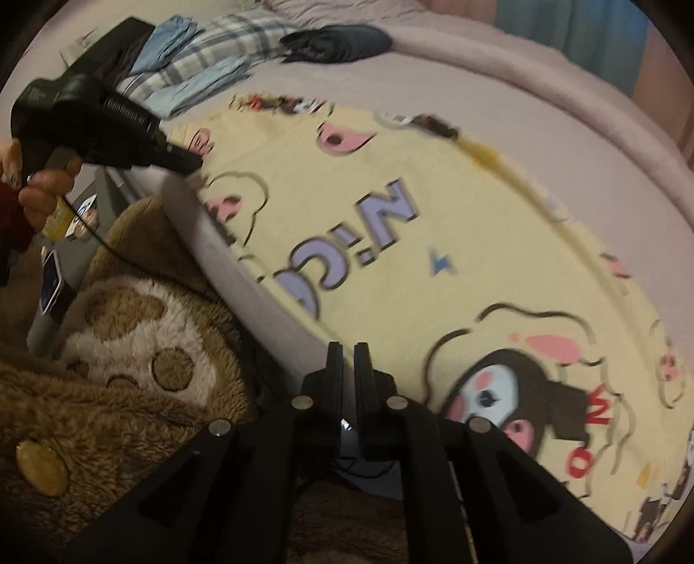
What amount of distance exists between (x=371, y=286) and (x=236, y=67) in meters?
0.604

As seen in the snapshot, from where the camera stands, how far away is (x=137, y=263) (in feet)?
0.669

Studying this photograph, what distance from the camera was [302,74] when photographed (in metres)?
0.400

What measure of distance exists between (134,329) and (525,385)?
10.38 inches

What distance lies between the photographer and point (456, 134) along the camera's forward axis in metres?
0.197

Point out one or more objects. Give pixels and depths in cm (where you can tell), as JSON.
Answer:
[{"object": "pants", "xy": [340, 43]}, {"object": "bed", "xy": [477, 87], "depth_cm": 32.3}]

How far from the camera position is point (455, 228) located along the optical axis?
15.9 cm

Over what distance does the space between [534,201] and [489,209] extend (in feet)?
0.133

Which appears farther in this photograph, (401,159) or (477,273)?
(401,159)

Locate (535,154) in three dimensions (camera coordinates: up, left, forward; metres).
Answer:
(0.141, -0.203, 0.207)

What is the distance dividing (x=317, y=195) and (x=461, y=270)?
0.112 metres

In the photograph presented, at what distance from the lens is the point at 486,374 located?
0.113 metres

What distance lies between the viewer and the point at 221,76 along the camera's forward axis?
388 millimetres

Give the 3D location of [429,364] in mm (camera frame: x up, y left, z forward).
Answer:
(-39, -40, 121)

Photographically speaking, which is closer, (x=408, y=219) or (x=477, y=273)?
(x=477, y=273)

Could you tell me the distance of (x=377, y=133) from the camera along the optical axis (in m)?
0.223

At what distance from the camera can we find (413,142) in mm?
212

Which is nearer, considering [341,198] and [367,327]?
[367,327]
